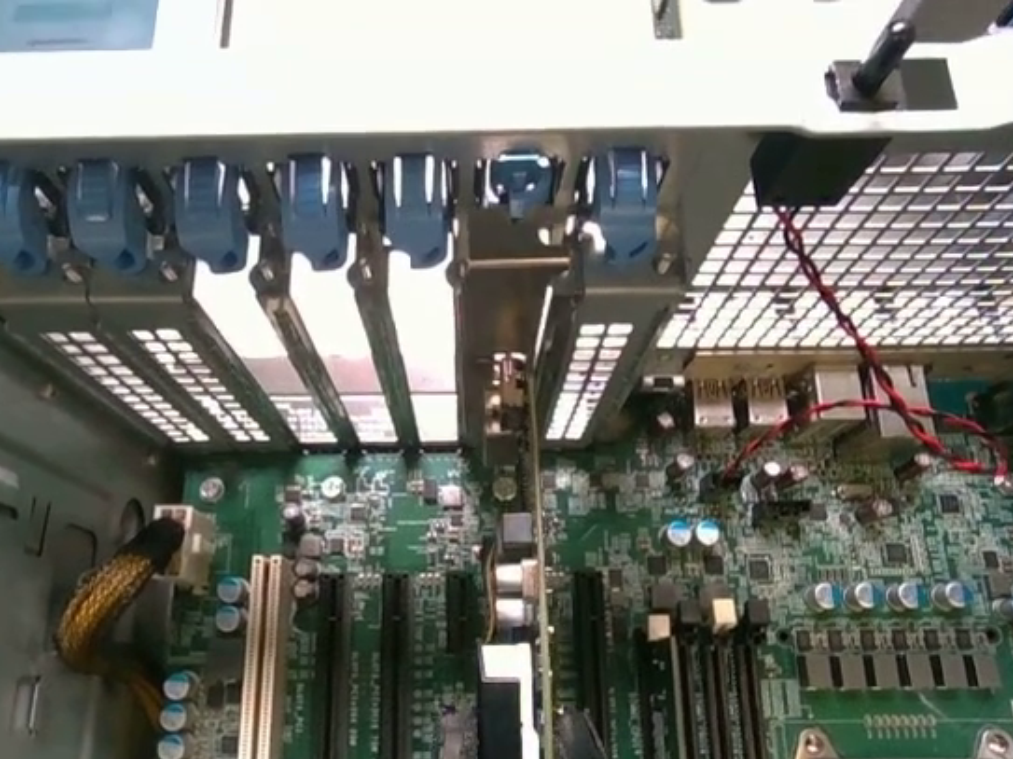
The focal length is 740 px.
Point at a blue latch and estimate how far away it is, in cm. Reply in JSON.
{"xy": [312, 213], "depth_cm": 13.8}
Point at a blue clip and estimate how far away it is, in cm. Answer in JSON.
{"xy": [4, 224], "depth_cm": 13.9}
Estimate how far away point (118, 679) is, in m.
0.216
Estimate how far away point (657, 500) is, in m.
0.248
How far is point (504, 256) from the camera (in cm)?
14.6
